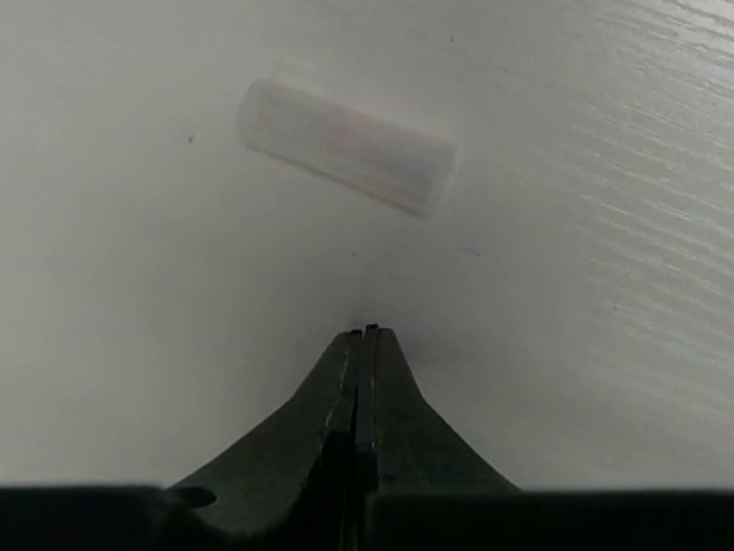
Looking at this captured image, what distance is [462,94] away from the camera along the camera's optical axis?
0.458 ft

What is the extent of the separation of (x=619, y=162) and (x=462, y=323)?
0.132ft

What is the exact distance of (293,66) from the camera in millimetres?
146

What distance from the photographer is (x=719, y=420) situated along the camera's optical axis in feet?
0.45

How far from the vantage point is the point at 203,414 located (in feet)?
0.53

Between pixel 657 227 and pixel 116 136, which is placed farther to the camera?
pixel 116 136

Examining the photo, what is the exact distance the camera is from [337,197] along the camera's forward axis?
14.8cm

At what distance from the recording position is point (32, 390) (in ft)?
0.56

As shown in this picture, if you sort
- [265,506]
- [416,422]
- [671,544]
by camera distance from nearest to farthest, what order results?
[671,544] → [265,506] → [416,422]

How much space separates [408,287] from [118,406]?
67 mm

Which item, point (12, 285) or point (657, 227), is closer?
point (657, 227)

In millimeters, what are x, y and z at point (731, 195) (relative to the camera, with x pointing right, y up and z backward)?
(62, 14, -131)

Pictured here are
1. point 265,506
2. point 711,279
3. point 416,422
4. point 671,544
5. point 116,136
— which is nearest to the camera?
point 671,544

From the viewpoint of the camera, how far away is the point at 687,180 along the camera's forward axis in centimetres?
13.3

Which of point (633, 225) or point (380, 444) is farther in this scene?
point (633, 225)

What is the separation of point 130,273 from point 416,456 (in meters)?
0.09

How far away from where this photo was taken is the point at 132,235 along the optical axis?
0.16m

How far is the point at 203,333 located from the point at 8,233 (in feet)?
0.15

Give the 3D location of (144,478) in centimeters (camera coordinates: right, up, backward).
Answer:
(-4.6, -4.2, -16.7)

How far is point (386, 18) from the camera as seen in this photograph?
0.14 metres

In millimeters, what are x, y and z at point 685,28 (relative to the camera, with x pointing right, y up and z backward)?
(54, 42, -129)

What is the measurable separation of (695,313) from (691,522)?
112 millimetres

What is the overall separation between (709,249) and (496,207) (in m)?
0.04
